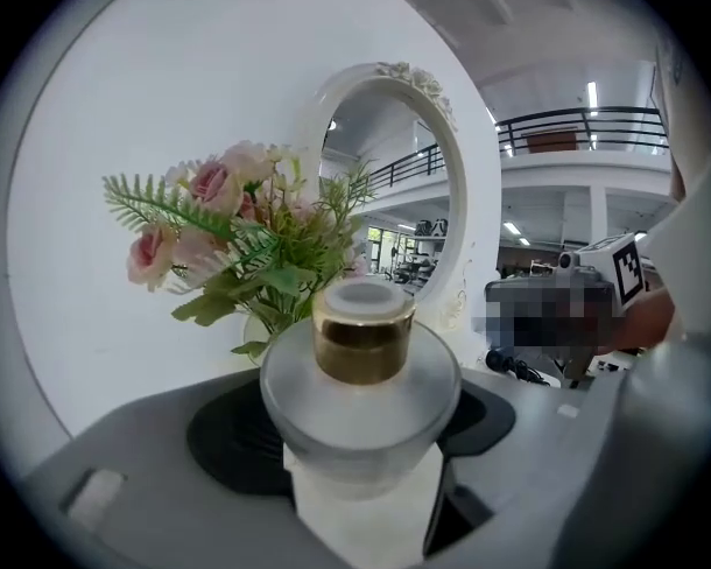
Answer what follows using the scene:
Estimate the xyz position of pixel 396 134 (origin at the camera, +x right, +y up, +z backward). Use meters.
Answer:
(1.061, 3.816, -3.611)

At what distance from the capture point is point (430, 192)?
340.9 centimetres

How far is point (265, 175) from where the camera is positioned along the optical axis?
0.099 metres

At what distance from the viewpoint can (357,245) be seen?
0.203m

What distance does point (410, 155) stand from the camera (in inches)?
141.93

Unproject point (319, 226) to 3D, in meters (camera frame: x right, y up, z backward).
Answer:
(-0.032, 0.053, -0.154)

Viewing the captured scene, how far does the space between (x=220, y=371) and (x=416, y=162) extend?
483.2 centimetres

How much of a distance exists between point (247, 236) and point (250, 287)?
0.036 m

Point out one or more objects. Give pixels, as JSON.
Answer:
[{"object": "small container", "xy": [360, 371]}]

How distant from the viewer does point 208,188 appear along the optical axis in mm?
72

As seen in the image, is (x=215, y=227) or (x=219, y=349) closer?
(x=215, y=227)

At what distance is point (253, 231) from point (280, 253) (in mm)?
29

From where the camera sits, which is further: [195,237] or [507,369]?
[507,369]

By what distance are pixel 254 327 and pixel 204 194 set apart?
20.3 centimetres

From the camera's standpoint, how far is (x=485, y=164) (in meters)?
0.533

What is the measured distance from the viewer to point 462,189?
457 mm

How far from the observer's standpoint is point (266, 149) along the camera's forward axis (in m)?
0.092

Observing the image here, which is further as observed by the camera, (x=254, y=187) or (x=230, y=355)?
(x=230, y=355)
